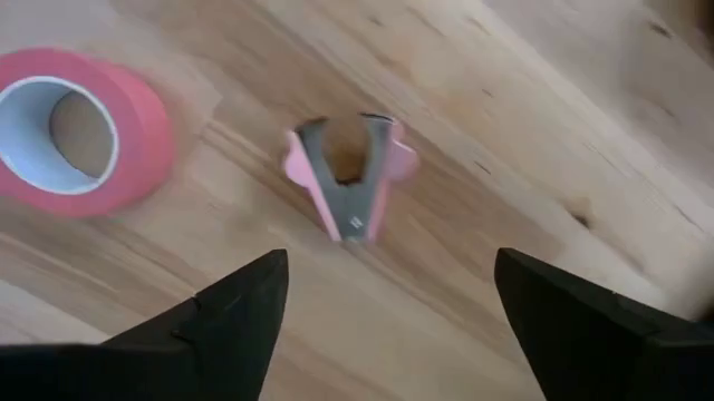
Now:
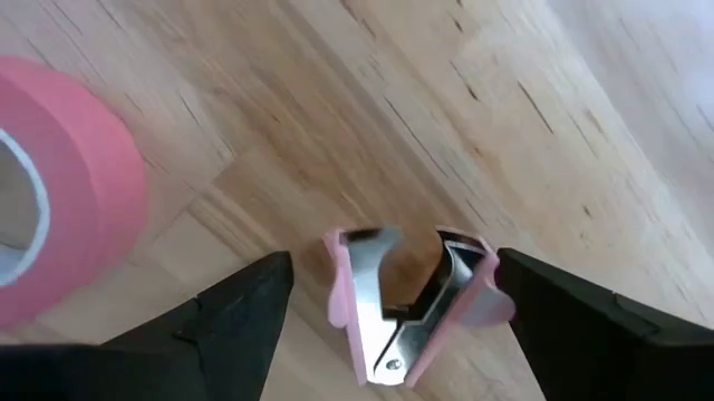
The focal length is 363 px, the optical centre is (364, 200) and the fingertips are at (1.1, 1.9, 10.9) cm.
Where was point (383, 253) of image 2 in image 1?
[322, 134]
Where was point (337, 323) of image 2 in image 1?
[298, 181]
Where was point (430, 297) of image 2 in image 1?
[363, 162]
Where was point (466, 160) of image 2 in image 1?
[381, 70]
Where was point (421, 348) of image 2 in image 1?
[370, 204]
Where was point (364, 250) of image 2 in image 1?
[310, 134]
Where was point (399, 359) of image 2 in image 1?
[358, 216]
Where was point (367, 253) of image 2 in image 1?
[312, 136]
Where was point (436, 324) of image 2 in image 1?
[374, 182]
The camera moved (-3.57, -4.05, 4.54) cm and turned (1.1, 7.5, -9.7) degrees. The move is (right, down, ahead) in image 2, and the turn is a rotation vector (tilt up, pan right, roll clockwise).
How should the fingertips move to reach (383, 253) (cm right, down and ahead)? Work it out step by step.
In image 1: (322, 134)
Lens distortion: small
Without the rotation = (322, 134) rotated by (-1.1, -7.5, 9.7) degrees = (285, 129)
Parallax in y = 129 − 253 = -124 px
Pixels from centre = 129 − 200 = -71 px
Depth = (focal length × move down − pixels from centre × move ahead) ÷ parallax = (363 × (-4.05) − (-71) × 4.54) ÷ (-124) = (-1470.15 − (-322.34)) ÷ (-124) = -1147.81 ÷ (-124) = 9.3 cm
Right of the camera = (x − centre x) × depth ÷ focal length = (383 − 364) × 9.3 ÷ 363 = 0.5 cm
Down from the camera = (y − centre y) × depth ÷ focal length = (253 − 200) × 9.3 ÷ 363 = 1.4 cm
Offset = (right, down, depth) − fingertips = (0.5, 1.4, 9.3) − (1.1, 1.9, 10.9) = (-0.6, -0.5, -1.6) cm
Is that point where the fingertips would close? maybe
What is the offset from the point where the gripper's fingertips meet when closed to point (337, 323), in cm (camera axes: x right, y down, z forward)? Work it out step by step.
In image 1: (298, 181)
Lens distortion: small
Without the rotation = (298, 181) rotated by (-1.1, -7.5, 9.7) degrees = (252, 172)
Parallax in y = 172 − 323 = -151 px
Pixels from centre = 172 − 200 = -28 px
Depth = (focal length × move down − pixels from centre × move ahead) ÷ parallax = (363 × (-4.05) − (-28) × 4.54) ÷ (-151) = (-1470.15 − (-127.12)) ÷ (-151) = -1343.03 ÷ (-151) = 8.9 cm
Right of the camera = (x − centre x) × depth ÷ focal length = (337 − 364) × 8.9 ÷ 363 = -0.7 cm
Down from the camera = (y − centre y) × depth ÷ focal length = (323 − 200) × 8.9 ÷ 363 = 3.0 cm
Offset = (right, down, depth) − fingertips = (-0.7, 3.0, 8.9) − (1.1, 1.9, 10.9) = (-1.8, 1.1, -2.0) cm
Is that point where the fingertips would close? yes
